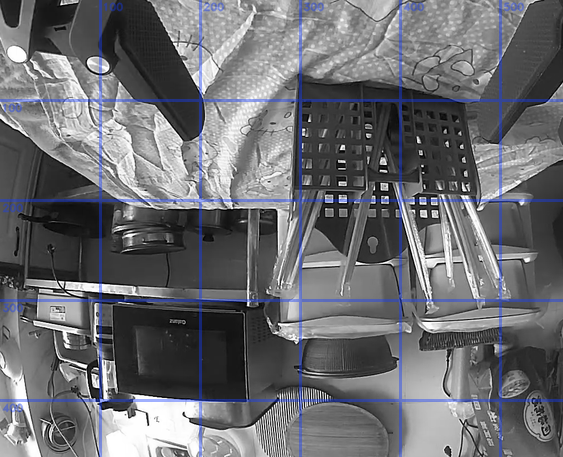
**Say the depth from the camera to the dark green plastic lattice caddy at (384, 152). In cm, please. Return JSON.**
{"result_cm": 28.7}

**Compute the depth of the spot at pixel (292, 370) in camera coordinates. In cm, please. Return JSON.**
{"result_cm": 116.8}

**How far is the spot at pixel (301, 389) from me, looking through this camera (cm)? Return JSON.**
{"result_cm": 113.0}

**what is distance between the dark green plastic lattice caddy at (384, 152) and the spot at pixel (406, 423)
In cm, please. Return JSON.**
{"result_cm": 111.2}

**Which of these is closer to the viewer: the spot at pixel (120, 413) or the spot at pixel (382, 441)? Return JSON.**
{"result": "spot at pixel (382, 441)"}

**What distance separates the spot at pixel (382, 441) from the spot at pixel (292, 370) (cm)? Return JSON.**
{"result_cm": 42.4}

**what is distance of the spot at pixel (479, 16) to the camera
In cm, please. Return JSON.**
{"result_cm": 17.8}

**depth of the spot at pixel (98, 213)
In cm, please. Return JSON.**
{"result_cm": 131.6}

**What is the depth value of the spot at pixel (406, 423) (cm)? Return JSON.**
{"result_cm": 101.3}

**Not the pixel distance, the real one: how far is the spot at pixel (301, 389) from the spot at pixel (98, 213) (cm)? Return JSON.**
{"result_cm": 108.6}

